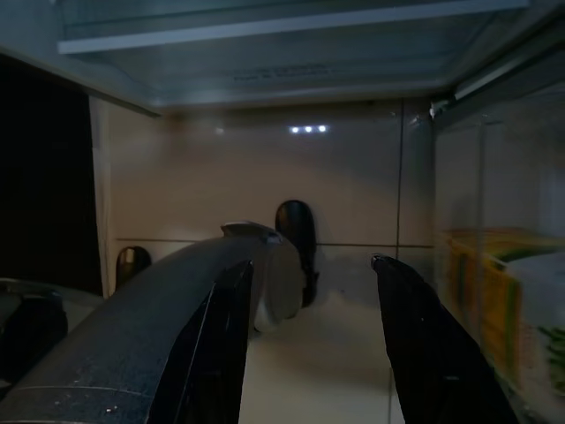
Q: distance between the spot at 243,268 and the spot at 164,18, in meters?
0.286 meters.
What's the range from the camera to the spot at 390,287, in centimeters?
10.0 centimeters.
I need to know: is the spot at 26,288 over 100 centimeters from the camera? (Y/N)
N.
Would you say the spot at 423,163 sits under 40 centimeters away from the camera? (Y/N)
N.
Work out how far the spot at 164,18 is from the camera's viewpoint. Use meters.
0.310 meters.
